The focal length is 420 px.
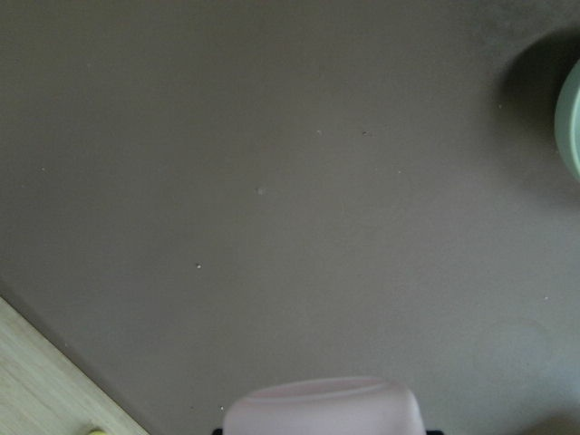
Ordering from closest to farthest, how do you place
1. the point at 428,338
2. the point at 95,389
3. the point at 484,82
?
the point at 484,82, the point at 428,338, the point at 95,389

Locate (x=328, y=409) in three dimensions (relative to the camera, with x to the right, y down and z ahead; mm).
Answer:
(8, 44, 94)

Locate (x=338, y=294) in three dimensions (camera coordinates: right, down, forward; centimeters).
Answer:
(4.0, 6.7, 35.6)

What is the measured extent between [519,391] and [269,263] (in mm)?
251

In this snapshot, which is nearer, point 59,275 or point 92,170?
point 92,170

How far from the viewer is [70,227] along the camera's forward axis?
353mm

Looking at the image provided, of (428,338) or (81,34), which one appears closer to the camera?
(81,34)

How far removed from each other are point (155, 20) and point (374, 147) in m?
0.190

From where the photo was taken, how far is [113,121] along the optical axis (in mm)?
329

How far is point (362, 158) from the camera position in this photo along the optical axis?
32.8cm

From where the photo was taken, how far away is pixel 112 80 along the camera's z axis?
1.055 feet

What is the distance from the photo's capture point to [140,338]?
0.375 metres

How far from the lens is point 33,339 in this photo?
1.238 ft

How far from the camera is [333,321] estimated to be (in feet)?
1.189

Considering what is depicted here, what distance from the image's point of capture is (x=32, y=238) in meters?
0.356

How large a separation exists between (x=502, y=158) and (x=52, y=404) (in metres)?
0.453

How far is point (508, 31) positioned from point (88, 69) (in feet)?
1.029

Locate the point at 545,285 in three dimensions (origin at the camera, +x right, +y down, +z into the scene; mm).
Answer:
(211, 58, 347)

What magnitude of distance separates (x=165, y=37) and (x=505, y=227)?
303 millimetres

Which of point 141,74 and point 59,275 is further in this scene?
point 59,275

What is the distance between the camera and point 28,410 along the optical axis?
0.395 m

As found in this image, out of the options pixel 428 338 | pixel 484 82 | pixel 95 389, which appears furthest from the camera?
pixel 95 389
